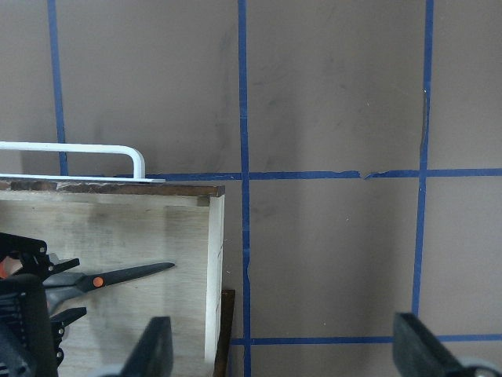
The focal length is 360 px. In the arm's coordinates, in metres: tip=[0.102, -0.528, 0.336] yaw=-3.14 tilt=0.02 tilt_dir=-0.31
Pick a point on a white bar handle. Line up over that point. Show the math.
White bar handle: pixel (9, 145)
Going straight down, the gripper lands at: (266, 209)
Offset right in the picture ≈ -0.244 m
Offset up in the picture ≈ 0.086 m
Picture right, in the arm's axes = (cos(yaw), sin(yaw)) = (cos(-3.14), sin(-3.14)) = (-1.000, -0.002)
Picture up, in the arm's axes = (-sin(yaw), cos(yaw)) = (0.002, -1.000)
Move = offset right × picture right + offset up × picture up = -0.244 × (-1.000, -0.002) + 0.086 × (0.002, -1.000) = (0.244, -0.086) m
Target = tip + move = (0.102, -0.528) + (0.244, -0.086) = (0.346, -0.614) m
Distance to move = √(0.244² + (-0.086)²) = 0.259 m
Lined up before moving (within 0.02 m)? 0.259 ≥ 0.02, so no
